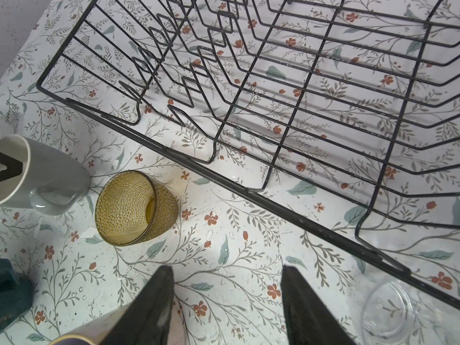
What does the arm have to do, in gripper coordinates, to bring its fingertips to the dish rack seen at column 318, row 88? 123 mm to the right, 29 mm up, 248 mm forward
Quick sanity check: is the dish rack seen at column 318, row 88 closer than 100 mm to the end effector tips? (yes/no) no
